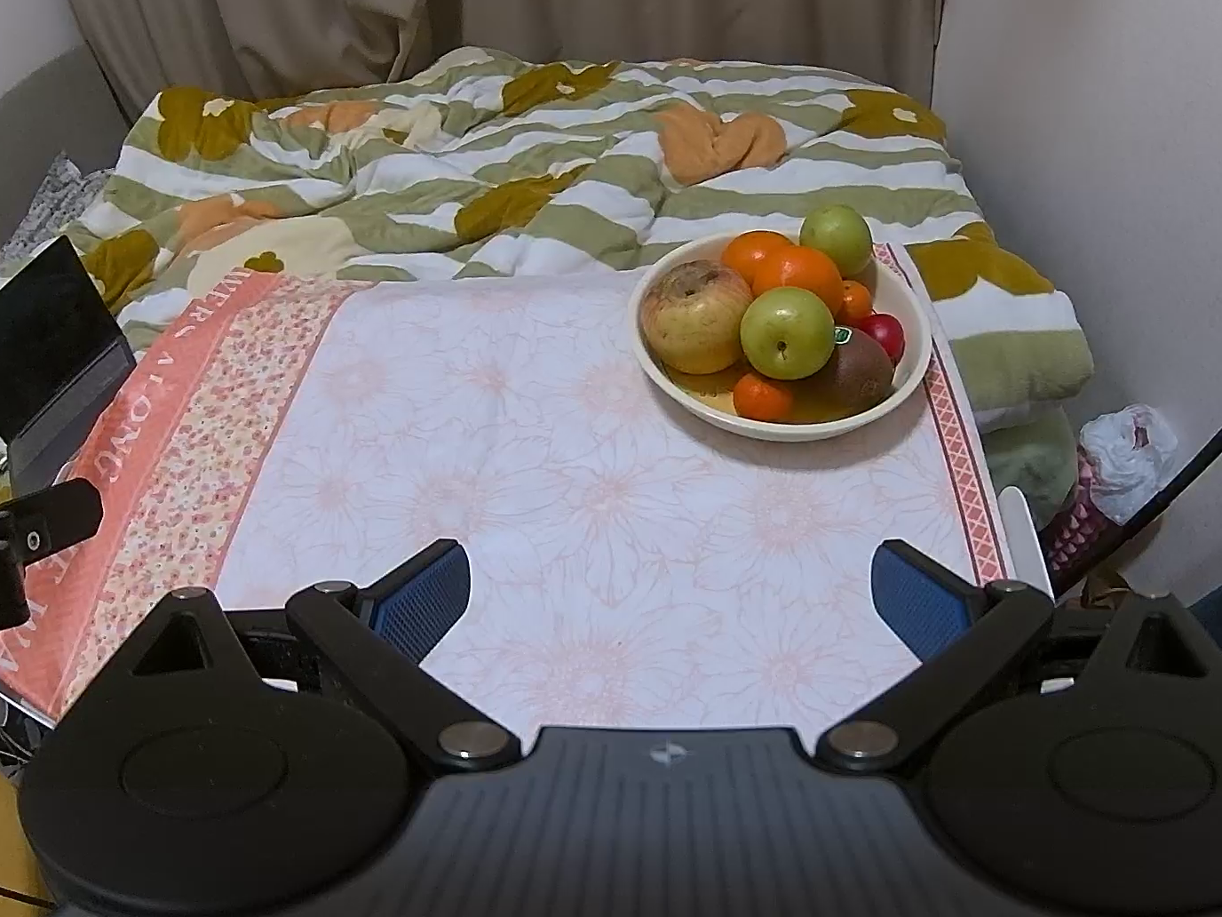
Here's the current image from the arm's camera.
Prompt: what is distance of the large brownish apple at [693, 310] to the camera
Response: 39 centimeters.

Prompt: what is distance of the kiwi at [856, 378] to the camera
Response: 39 centimeters.

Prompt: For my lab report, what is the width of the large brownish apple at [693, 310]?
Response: 6 centimeters.

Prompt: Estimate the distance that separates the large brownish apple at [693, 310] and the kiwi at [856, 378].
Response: 11 centimeters.

